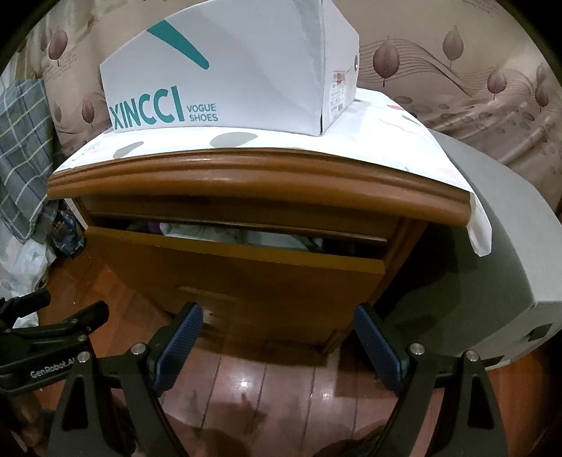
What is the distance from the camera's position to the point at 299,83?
0.339 feet

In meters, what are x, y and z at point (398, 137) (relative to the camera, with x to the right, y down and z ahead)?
(0.103, -0.089, 0.147)

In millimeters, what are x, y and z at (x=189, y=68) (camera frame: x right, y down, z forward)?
(-70, -137, 119)

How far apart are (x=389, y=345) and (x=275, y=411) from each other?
465mm

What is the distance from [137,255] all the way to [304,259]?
0.658 feet

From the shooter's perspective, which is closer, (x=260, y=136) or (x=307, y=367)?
(x=260, y=136)

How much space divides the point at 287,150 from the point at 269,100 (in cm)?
4.3

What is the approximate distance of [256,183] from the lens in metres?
0.122

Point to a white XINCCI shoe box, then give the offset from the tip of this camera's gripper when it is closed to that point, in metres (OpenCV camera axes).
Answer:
[228, 70], offset (-0.035, -0.155, -0.017)

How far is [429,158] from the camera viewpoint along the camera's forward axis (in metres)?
0.122

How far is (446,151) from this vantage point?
241 mm

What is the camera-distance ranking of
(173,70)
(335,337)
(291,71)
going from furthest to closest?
1. (335,337)
2. (173,70)
3. (291,71)

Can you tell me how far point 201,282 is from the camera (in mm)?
244

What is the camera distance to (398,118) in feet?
0.658

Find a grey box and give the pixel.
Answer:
[509, 253]

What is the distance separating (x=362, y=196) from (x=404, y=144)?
0.074m

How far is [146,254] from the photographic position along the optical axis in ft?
0.718

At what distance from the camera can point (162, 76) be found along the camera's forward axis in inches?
5.13

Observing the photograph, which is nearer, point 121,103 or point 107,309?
point 107,309
